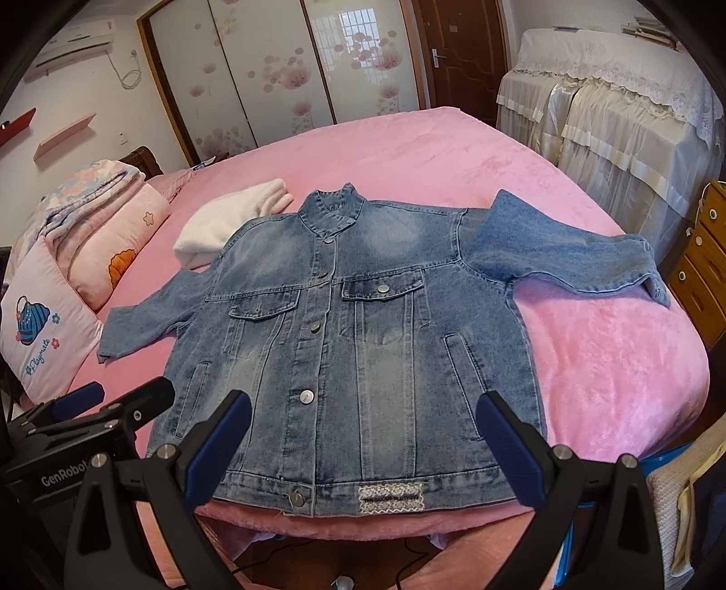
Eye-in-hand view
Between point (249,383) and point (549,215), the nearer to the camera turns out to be point (249,383).
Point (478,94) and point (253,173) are 2.54 m apart.
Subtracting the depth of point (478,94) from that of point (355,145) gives -1.06 m.
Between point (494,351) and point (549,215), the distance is 0.35 m.
